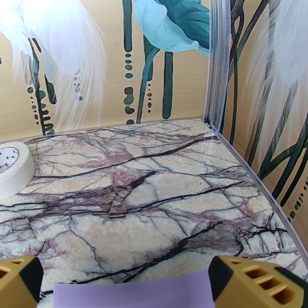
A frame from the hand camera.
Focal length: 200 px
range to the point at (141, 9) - 12.9 in
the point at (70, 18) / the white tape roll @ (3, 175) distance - 12.4 in
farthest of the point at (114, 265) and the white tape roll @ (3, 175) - the white tape roll @ (3, 175)
